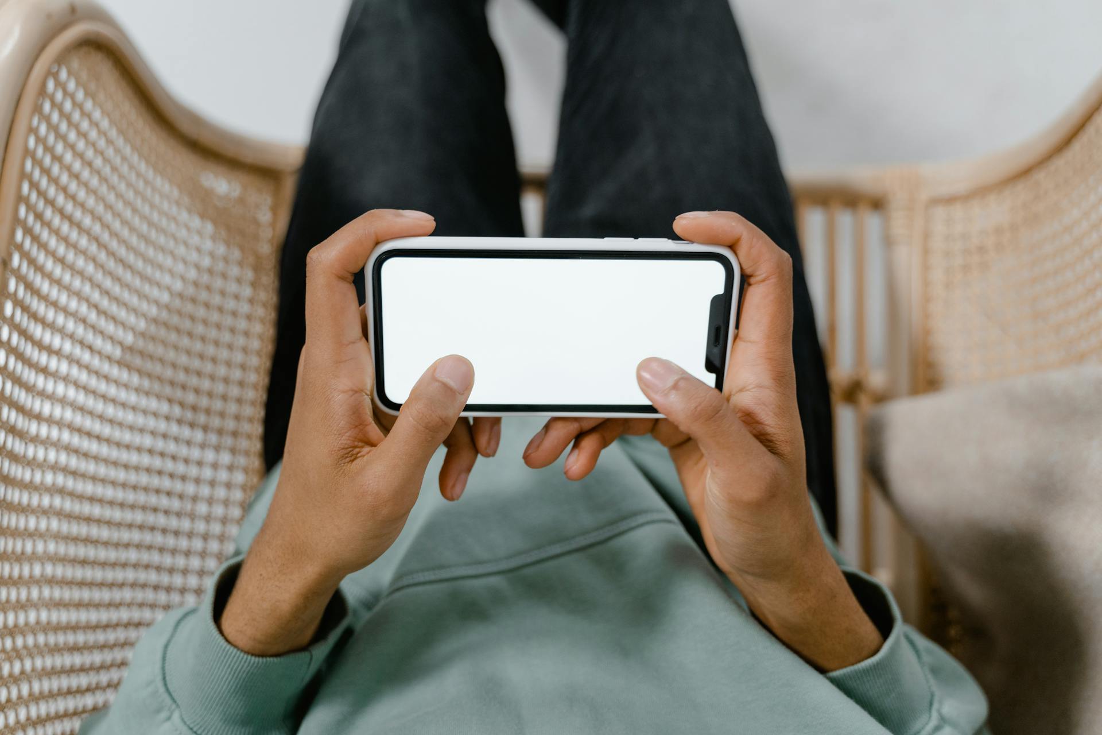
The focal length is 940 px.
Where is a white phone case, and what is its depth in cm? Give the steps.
Location: (546, 246)
Endpoints: (367, 292), (737, 285)
Span in pixels = √((737 - 367)² + (292 - 285)²) = 370 px
Physical span ≈ 14.9 cm
Distance from the camera = focal length · physical span / span in pixels = 940 · 14.9 / 370 = 37.9 cm
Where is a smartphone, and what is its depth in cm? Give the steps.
Location: (547, 320)
Endpoints: (368, 320), (732, 316)
Span in pixels = √((732 - 368)² + (320 - 316)²) = 364 px
Physical span ≈ 15.3 cm
Distance from the camera = focal length · physical span / span in pixels = 940 · 15.3 / 364 = 39.5 cm
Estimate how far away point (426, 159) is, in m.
0.522
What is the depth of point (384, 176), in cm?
51.3
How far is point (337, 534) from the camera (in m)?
0.350
